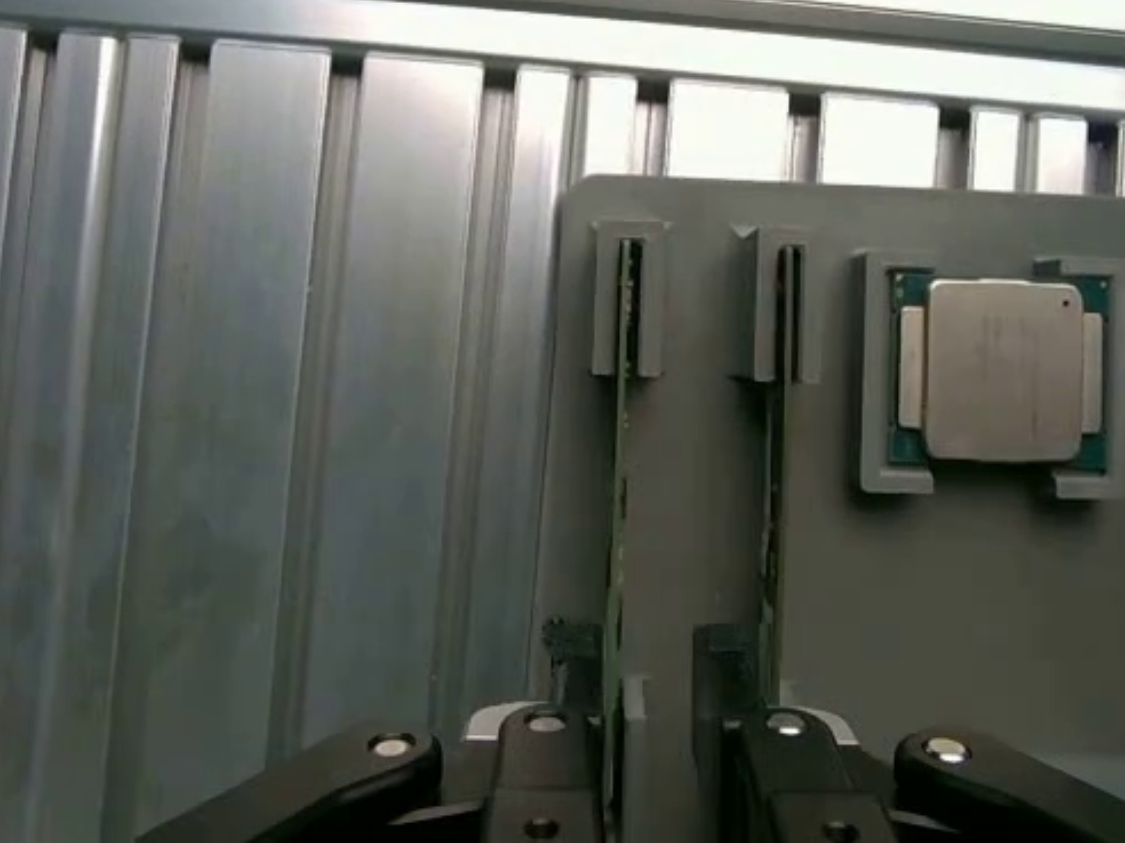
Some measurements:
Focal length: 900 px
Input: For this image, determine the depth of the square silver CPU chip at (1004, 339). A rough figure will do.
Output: Its depth is about 0.21 metres.
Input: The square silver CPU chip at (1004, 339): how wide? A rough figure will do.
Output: I'd estimate 0.04 metres.
